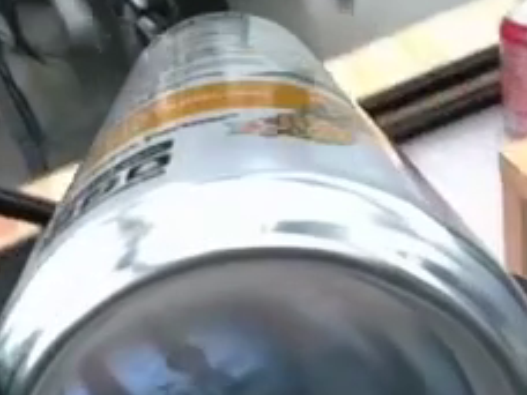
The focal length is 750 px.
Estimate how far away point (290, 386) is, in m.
0.074
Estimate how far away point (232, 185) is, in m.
0.077
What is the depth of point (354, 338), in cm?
7.2
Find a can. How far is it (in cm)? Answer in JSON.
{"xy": [271, 373], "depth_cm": 7.4}
